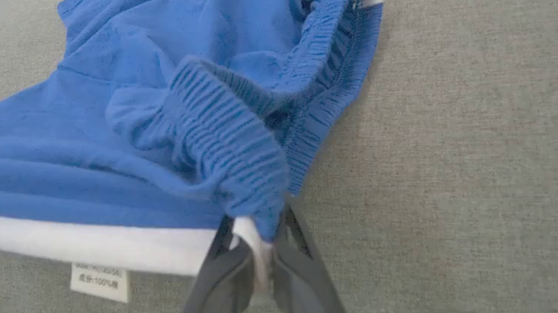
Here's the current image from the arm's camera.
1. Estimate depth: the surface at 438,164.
6.8 inches.
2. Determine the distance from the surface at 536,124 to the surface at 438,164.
1.9 inches.
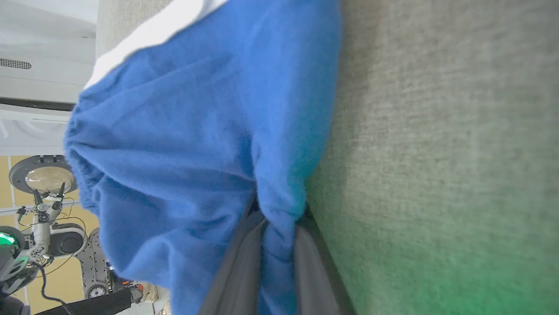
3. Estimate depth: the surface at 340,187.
3.0 inches.
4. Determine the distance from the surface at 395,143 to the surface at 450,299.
1.9 inches.
